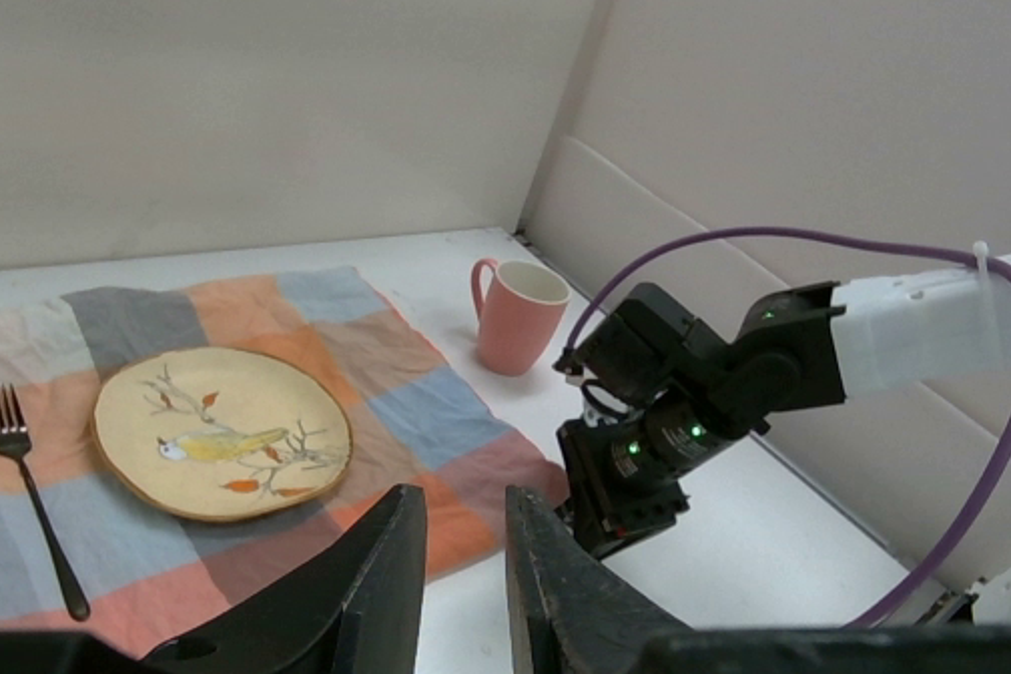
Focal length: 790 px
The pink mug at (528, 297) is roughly 8.8 cm across.
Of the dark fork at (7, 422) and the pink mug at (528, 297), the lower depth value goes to the dark fork.
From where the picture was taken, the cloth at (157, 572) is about 51.8 cm away.
